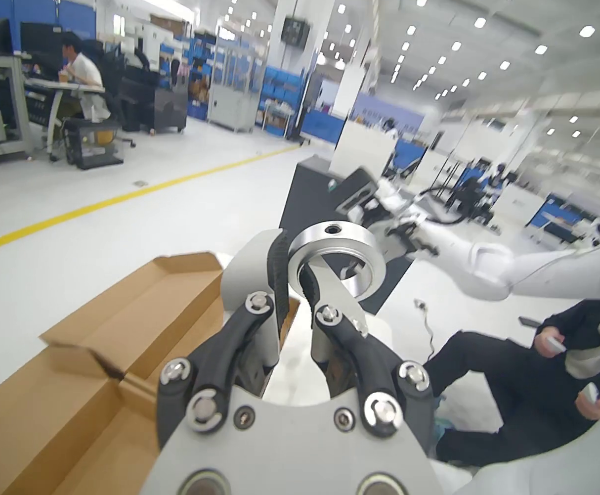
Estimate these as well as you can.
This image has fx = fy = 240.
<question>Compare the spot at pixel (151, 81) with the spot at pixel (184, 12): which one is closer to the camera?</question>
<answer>The spot at pixel (151, 81)</answer>
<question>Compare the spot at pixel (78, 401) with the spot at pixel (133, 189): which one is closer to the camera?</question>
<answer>The spot at pixel (78, 401)</answer>
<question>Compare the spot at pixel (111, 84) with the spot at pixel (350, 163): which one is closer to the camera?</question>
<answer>The spot at pixel (350, 163)</answer>
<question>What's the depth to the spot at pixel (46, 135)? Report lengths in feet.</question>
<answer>7.3 ft</answer>
